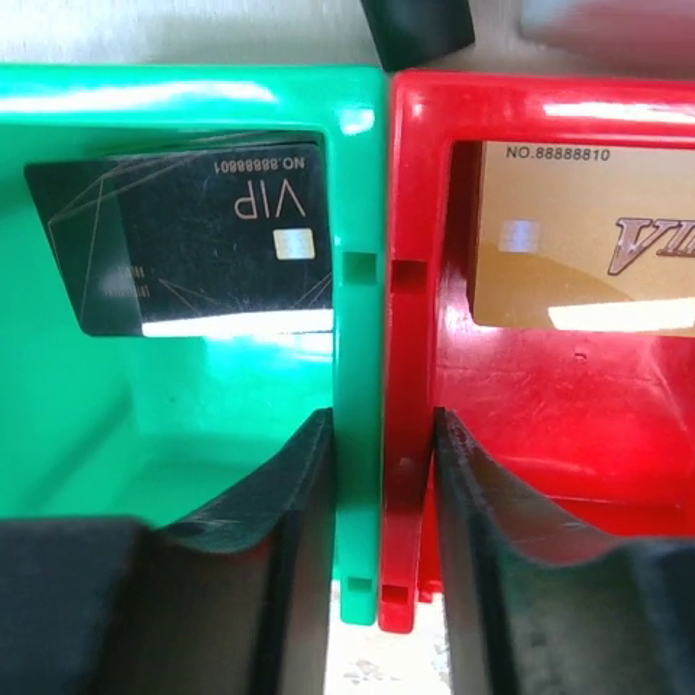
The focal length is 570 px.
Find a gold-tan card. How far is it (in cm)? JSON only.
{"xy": [662, 242], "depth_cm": 14.4}
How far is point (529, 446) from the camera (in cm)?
22.0
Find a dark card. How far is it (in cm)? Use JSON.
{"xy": [173, 242], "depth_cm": 15.1}
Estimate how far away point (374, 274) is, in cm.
11.0
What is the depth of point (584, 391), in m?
0.207
